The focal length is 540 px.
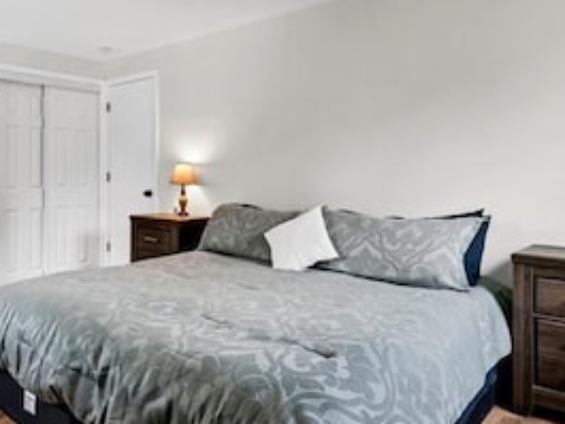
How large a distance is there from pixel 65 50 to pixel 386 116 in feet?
9.66

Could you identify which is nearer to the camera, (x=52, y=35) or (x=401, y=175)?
(x=401, y=175)

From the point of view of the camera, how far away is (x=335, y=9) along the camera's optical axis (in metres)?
3.56

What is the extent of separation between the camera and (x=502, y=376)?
9.06 feet

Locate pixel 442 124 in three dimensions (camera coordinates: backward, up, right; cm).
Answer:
(-317, 50, 87)

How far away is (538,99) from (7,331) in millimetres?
2727

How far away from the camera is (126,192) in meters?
4.98

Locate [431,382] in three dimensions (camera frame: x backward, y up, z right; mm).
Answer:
(-1805, -535, 452)

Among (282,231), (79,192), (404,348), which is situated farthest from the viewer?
(79,192)

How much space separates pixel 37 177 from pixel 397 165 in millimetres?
3166

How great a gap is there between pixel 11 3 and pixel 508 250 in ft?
10.9

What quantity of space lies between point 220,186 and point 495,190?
203 cm

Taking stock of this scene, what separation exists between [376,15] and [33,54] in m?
2.94

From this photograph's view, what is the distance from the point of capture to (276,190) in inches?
154

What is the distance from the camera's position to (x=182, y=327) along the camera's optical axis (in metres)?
1.82

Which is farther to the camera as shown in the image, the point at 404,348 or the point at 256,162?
the point at 256,162

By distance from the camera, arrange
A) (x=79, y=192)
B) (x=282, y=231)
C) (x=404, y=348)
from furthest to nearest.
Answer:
(x=79, y=192) → (x=282, y=231) → (x=404, y=348)

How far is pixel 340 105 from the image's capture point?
357cm

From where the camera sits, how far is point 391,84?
132 inches

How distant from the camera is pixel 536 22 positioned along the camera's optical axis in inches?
113

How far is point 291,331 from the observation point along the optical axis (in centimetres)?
182

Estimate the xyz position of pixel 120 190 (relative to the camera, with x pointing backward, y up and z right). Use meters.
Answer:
(-5.03, 0.21, -1.60)

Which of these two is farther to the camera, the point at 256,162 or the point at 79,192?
the point at 79,192
